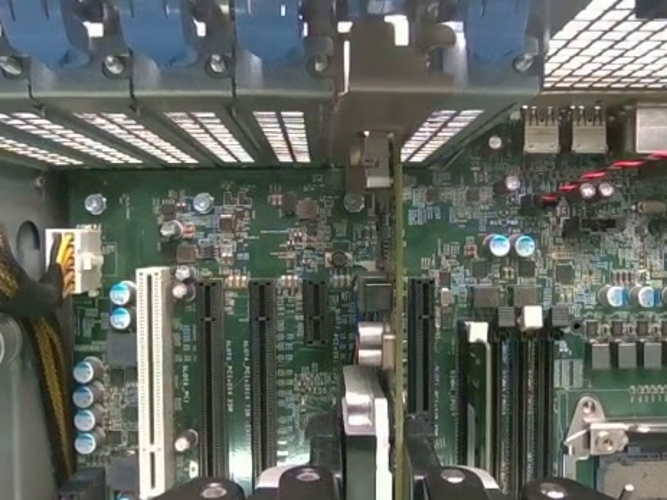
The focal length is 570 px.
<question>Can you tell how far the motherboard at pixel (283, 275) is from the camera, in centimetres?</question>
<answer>Approx. 22.2 centimetres</answer>
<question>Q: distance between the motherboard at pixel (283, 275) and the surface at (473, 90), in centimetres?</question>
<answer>Approx. 12.4 centimetres</answer>
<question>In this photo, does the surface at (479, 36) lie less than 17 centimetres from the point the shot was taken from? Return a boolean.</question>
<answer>True</answer>
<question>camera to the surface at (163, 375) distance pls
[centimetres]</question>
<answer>Approx. 21.1 centimetres</answer>
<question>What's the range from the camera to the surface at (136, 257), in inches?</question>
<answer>Approx. 8.7 inches</answer>
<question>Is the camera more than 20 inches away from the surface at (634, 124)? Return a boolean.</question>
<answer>False</answer>
